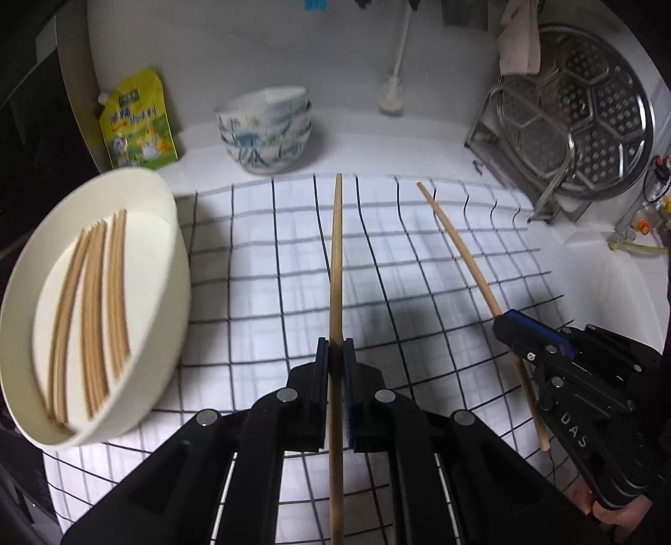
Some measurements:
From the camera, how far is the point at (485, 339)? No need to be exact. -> 22cm
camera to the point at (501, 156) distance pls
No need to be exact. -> 39cm
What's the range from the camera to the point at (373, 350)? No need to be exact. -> 20cm
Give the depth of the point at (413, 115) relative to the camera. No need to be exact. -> 37cm
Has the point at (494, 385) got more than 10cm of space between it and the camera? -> yes
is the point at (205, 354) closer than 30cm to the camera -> yes
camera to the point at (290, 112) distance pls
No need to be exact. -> 23cm
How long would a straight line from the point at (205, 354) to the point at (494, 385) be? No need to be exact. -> 26cm
